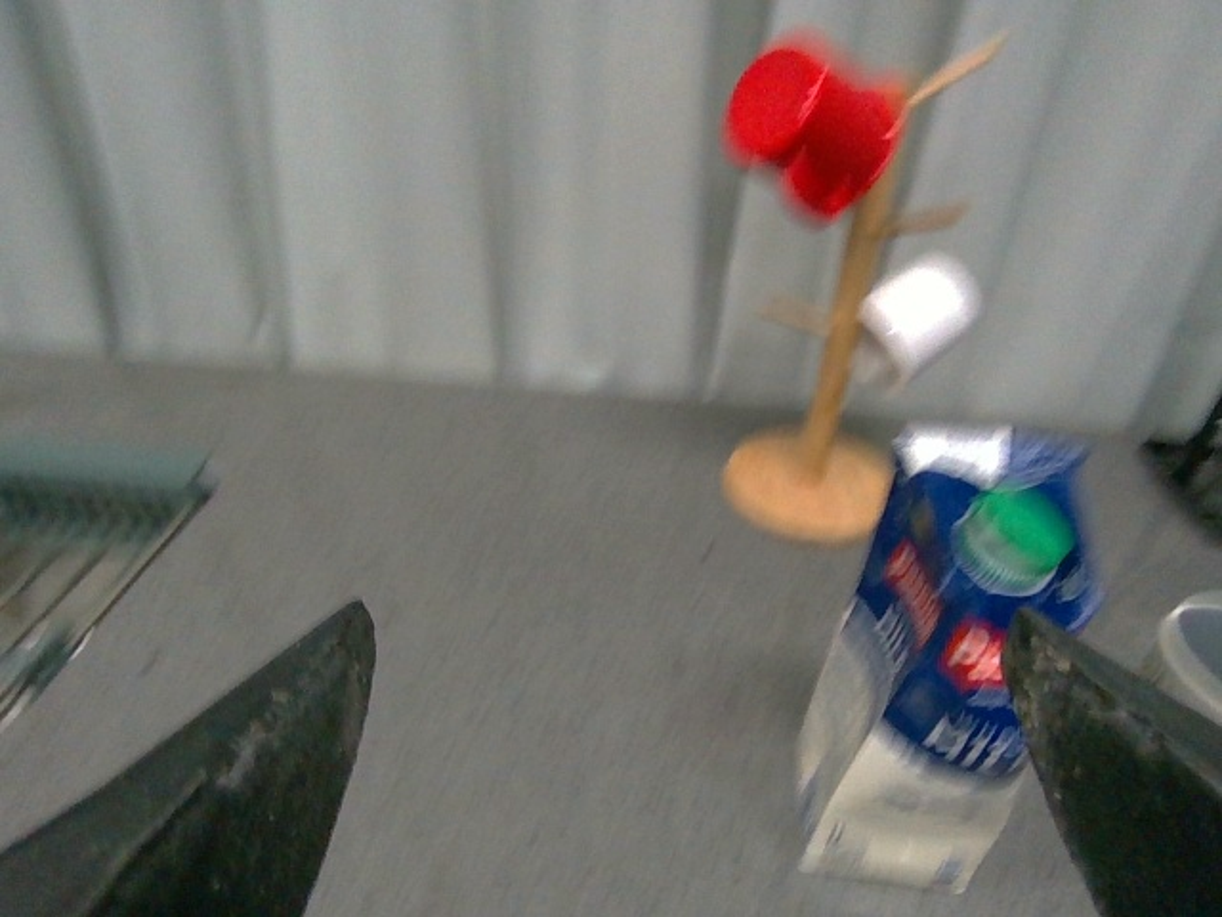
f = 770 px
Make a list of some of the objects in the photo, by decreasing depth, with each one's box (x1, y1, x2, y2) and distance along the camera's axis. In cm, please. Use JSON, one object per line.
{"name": "black object", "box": [1144, 395, 1222, 539], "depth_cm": 61.8}
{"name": "white cup", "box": [855, 252, 980, 390], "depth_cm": 50.9}
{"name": "wooden mug tree", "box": [724, 36, 1004, 543], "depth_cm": 40.4}
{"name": "white cup", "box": [1142, 590, 1222, 724], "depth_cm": 37.3}
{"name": "blue and white carton", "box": [798, 428, 1102, 892], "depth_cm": 28.1}

